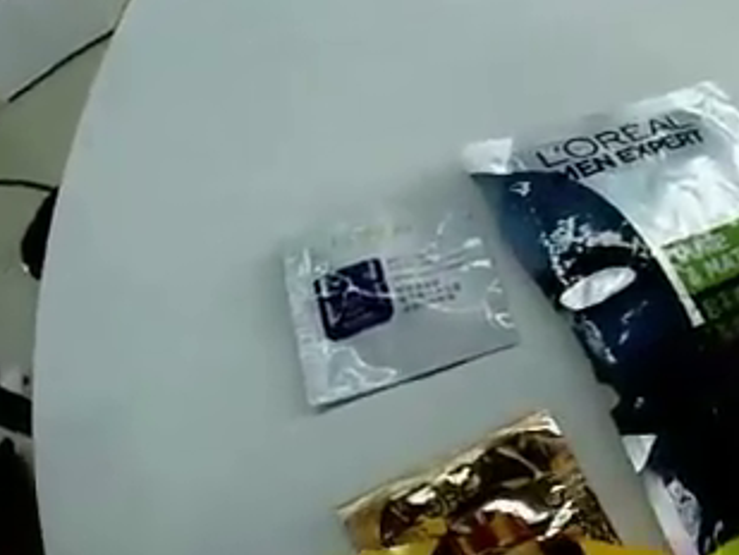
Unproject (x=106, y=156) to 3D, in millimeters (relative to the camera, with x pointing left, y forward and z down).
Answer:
(144, 239, -64)

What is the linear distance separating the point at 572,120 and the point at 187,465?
0.182m

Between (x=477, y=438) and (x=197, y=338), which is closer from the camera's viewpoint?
(x=477, y=438)

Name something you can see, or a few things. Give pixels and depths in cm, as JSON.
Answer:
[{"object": "large dark-and-green sachet", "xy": [728, 319], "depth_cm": 12.2}, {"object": "silver sachet", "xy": [400, 312], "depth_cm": 15.3}, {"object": "white table", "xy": [357, 20], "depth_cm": 24.1}, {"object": "crumpled gold foil sachet", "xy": [472, 510], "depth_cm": 12.0}]

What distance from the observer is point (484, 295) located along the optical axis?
5.85 inches

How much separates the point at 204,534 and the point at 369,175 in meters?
0.133

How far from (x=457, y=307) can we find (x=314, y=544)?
81 millimetres

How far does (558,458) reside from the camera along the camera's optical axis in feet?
0.396

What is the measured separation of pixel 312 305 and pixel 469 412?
0.061 m

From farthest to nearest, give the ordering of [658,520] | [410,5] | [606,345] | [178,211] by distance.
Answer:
[410,5]
[178,211]
[606,345]
[658,520]

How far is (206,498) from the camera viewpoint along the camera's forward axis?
0.141 m

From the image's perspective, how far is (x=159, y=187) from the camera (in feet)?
0.696

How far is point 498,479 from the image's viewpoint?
122 mm

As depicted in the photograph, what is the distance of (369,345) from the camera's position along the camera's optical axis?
0.150 metres

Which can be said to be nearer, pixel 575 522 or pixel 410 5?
pixel 575 522

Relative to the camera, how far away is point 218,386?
0.516 feet

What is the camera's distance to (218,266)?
0.180 m

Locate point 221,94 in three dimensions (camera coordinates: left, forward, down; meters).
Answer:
(0.078, 0.235, -0.090)
